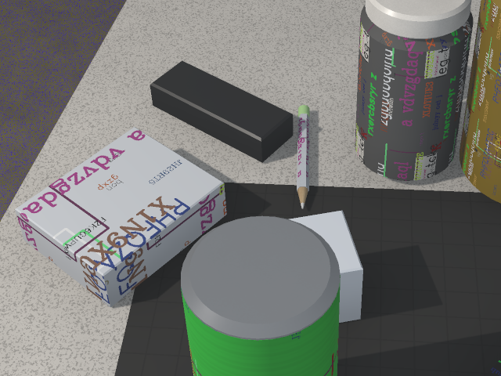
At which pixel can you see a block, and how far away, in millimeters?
[222,110], 635 millimeters

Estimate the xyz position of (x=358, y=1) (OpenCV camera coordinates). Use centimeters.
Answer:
(8.2, -14.2, 75.2)

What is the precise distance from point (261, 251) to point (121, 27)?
1.224ft

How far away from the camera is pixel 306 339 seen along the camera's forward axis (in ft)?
1.297

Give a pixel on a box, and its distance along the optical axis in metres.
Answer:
(122, 214), 0.562 metres

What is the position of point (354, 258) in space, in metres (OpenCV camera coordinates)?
(0.054, 0.037, 0.512)

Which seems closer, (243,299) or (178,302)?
(243,299)

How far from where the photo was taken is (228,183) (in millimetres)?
617

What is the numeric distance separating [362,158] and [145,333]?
0.177 meters

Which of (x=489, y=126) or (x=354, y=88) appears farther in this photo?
(x=354, y=88)

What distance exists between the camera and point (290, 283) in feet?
1.312

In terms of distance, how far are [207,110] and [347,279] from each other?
17.6 centimetres

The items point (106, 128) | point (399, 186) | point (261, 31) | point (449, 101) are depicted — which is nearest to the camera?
point (449, 101)

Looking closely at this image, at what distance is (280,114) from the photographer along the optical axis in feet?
2.067

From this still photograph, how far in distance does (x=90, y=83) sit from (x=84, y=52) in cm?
109.5

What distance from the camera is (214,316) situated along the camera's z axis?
391 millimetres

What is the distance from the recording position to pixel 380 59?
21.68 inches

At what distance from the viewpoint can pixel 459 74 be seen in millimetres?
560

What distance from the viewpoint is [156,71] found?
2.301 feet
